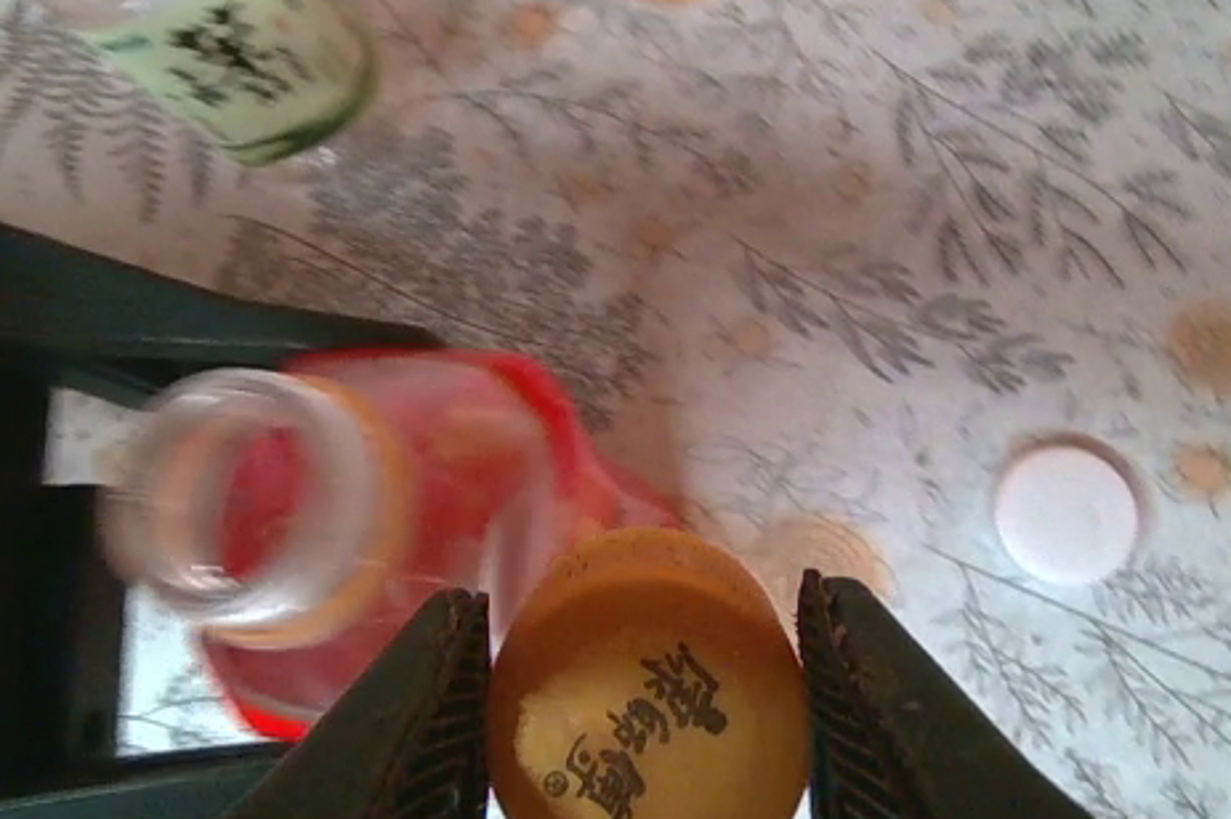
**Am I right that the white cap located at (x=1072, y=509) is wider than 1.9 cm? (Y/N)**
Y

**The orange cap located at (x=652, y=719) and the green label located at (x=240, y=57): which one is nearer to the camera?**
orange cap

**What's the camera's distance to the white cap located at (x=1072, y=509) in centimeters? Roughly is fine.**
29

